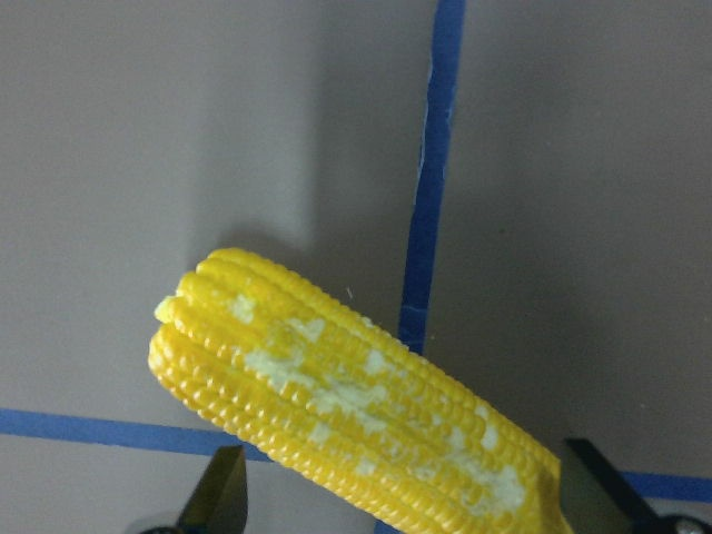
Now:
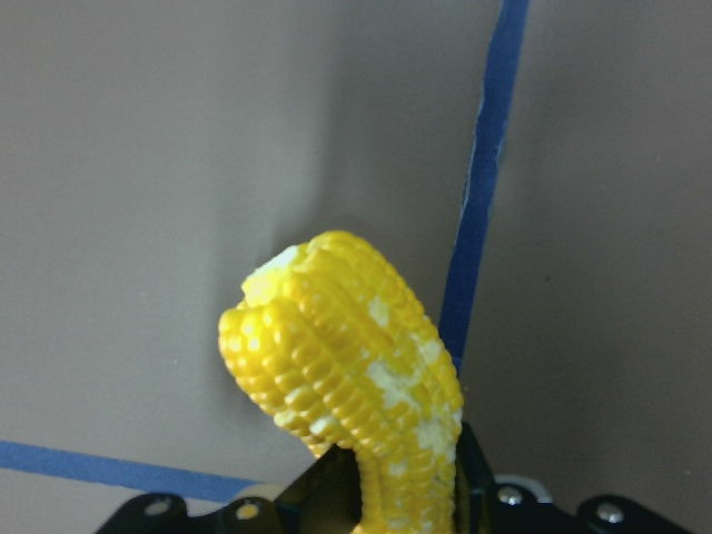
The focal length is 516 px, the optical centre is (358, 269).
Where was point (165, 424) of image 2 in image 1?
[155, 385]
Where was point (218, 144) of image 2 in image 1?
[189, 120]
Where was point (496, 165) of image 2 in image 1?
[449, 127]
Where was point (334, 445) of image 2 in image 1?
on the gripper
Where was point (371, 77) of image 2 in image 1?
[328, 50]
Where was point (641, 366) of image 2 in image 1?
[594, 309]
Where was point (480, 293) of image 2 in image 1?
[440, 248]
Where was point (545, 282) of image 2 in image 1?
[501, 234]
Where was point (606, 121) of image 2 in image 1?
[550, 81]
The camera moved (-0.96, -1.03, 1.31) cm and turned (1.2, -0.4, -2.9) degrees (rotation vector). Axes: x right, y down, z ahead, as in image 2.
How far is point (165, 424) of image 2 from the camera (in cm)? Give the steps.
Match in image 1: (155, 385)
Lens distortion: small
Without the rotation = (155, 385) rotated by (-1.2, 0.4, 2.9) degrees = (152, 386)
Parallax in y = 386 - 424 = -38 px
Pixels from centre = 386 - 269 = 117 px
Depth = (focal length × move down - pixels from centre × move ahead) / parallax = (516 × (-1.03) - 117 × 1.31) / (-38) = (-531.48 - 153.27) / (-38) = -684.75 / (-38) = 18.0 cm
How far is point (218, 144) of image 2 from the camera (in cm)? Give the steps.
Match in image 1: (189, 120)
Lens distortion: small
Without the rotation = (189, 120) rotated by (-1.2, 0.4, 2.9) degrees = (201, 124)
Parallax in y = 124 - 144 = -20 px
Pixels from centre = 124 - 269 = -145 px
Depth = (focal length × move down - pixels from centre × move ahead) / parallax = (516 × (-1.03) - (-145) × 1.31) / (-20) = (-531.48 - (-189.95)) / (-20) = -341.53 / (-20) = 17.1 cm
